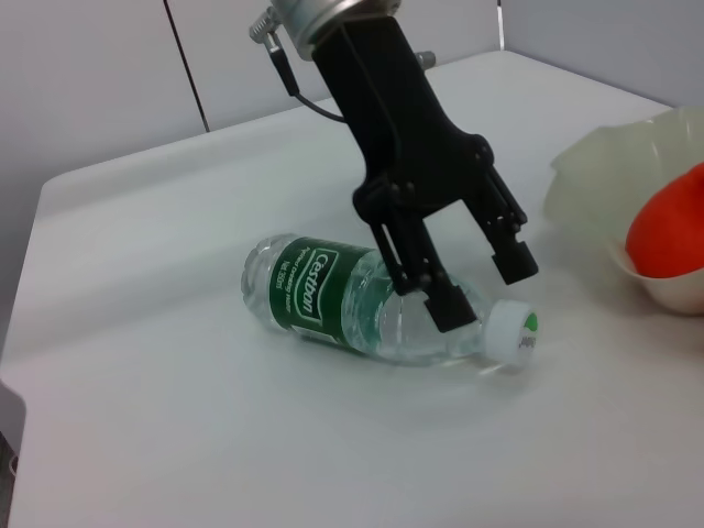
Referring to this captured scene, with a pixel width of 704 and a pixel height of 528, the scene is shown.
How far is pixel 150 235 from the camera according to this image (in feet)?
1.97

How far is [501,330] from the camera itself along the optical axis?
334mm

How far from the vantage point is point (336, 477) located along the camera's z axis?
32.3cm

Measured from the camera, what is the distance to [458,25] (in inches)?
34.21

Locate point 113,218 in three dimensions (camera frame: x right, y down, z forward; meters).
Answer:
(-0.238, -0.046, 0.650)

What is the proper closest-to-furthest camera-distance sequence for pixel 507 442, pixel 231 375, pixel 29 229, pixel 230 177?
pixel 507 442, pixel 231 375, pixel 230 177, pixel 29 229

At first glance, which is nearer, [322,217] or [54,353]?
[54,353]

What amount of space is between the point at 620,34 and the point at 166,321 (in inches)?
20.19

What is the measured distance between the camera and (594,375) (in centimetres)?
35.0

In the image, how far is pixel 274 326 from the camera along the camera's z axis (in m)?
0.42

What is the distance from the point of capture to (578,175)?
1.457 ft

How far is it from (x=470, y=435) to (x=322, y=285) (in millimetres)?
113

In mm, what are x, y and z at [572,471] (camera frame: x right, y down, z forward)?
(96, 93, 302)

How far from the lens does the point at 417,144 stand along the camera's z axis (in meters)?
0.31

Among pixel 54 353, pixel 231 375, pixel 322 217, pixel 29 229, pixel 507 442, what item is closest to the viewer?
pixel 507 442

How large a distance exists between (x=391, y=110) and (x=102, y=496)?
0.24 metres

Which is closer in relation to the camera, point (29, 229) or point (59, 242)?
point (59, 242)

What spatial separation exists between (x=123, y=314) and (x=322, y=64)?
0.27m

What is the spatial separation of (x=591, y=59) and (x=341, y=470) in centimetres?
57.4

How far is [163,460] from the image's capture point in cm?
35.5

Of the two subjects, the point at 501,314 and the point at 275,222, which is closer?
the point at 501,314

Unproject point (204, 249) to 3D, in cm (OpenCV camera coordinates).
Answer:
(-13.0, -1.4, 55.8)

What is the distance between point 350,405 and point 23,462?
186 millimetres
